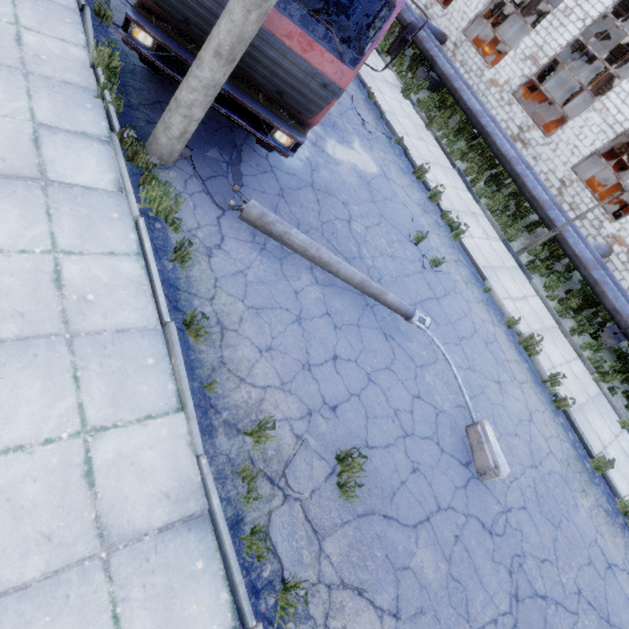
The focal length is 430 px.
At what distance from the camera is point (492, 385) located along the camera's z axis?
354 inches

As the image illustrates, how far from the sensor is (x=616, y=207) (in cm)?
2098

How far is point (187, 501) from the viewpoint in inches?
162

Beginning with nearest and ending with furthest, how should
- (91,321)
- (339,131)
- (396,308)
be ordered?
(91,321) → (396,308) → (339,131)

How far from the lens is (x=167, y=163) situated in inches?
241

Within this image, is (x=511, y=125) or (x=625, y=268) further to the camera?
(x=511, y=125)

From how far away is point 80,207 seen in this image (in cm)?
489

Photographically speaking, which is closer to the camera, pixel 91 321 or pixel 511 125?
pixel 91 321

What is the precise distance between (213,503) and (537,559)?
563 cm

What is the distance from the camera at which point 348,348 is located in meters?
6.77

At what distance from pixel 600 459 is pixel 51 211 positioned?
11.2m

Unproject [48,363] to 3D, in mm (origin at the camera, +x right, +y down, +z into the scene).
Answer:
(-2544, 457, 3913)

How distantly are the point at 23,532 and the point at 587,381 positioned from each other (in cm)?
1307

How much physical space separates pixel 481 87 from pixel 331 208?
16683 millimetres

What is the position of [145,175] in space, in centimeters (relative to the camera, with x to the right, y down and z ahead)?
(-228, -188, 543)

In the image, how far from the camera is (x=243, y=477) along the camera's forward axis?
15.2ft

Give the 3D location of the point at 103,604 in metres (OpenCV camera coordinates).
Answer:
(-1.68, 2.27, 3.43)

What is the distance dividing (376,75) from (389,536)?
1476 centimetres

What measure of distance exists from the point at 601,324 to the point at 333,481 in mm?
13934

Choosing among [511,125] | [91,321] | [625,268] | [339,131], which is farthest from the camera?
[511,125]

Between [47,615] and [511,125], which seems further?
[511,125]

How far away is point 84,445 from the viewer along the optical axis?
3817mm

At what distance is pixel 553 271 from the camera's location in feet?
47.5
